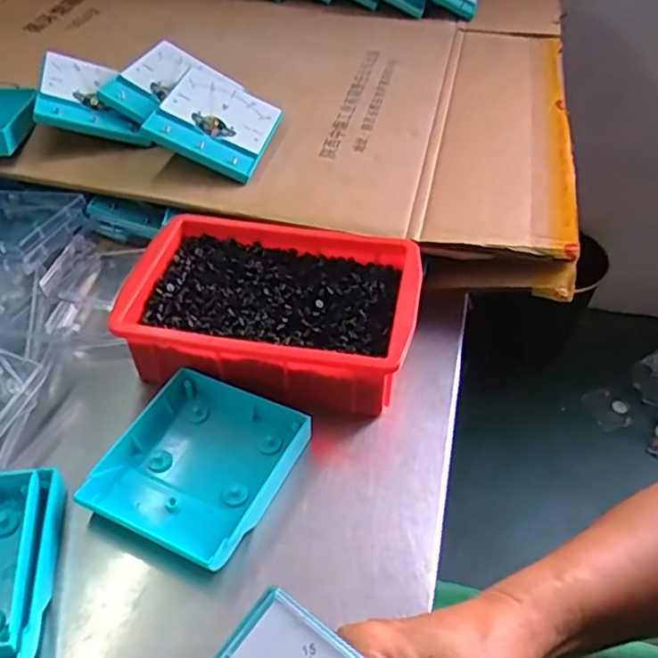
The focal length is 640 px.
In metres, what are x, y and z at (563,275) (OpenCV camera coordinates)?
(0.183, -0.041, 0.498)

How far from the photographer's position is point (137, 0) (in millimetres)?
803

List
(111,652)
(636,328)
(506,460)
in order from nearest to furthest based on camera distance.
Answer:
(111,652) → (506,460) → (636,328)

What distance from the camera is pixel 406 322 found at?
1.382 ft

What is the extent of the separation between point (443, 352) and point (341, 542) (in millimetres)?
174

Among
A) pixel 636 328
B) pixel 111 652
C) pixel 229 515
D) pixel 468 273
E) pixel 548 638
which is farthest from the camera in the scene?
pixel 636 328

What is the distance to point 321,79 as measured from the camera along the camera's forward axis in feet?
2.242

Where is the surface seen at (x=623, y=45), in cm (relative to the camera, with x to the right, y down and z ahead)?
(46.4, -44.7, 101.0)

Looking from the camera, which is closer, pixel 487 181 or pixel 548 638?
pixel 548 638

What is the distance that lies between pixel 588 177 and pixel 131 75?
1139 millimetres

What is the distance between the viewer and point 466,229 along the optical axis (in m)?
0.511

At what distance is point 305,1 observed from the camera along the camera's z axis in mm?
828

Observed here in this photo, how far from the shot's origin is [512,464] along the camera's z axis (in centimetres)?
134.4

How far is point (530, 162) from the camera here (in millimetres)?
561

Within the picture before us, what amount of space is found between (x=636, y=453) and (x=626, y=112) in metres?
0.687

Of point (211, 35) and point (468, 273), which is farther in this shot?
point (211, 35)

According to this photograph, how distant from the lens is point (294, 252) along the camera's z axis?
506mm

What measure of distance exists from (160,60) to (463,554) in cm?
103.3

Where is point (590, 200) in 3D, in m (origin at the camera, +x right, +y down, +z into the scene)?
(0.604, -0.298, 1.481)

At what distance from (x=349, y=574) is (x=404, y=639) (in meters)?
0.106

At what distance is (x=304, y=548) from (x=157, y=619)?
0.089 m

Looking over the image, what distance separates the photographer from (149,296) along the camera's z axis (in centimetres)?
46.2

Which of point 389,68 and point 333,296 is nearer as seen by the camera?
point 333,296
